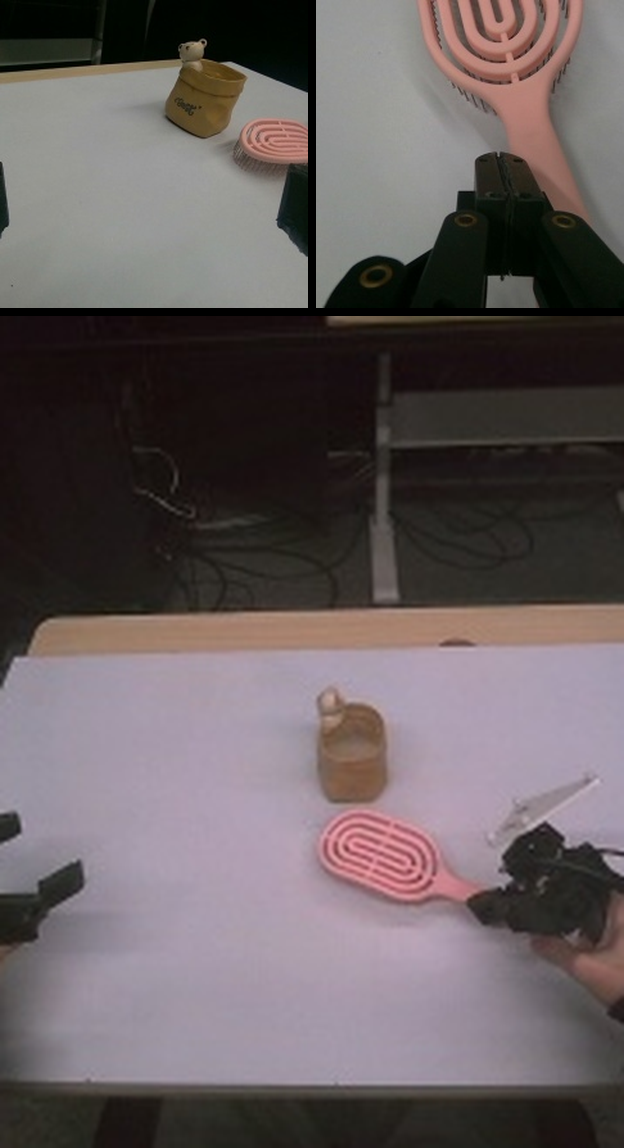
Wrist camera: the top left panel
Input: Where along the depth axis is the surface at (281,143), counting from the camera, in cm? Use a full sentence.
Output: Seen from the camera, the surface at (281,143) lies at a depth of 32.9 cm.
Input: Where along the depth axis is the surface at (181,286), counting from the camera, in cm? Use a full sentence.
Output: Seen from the camera, the surface at (181,286) lies at a depth of 18.6 cm.
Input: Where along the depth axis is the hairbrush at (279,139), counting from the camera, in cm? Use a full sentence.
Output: Seen from the camera, the hairbrush at (279,139) lies at a depth of 33.2 cm.
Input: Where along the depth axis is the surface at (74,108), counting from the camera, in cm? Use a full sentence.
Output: Seen from the camera, the surface at (74,108) lies at a depth of 35.8 cm.
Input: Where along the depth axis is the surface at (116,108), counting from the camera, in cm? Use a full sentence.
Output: Seen from the camera, the surface at (116,108) lies at a depth of 38.4 cm.
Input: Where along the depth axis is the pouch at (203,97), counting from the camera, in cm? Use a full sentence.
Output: Seen from the camera, the pouch at (203,97) lies at a depth of 33.5 cm.
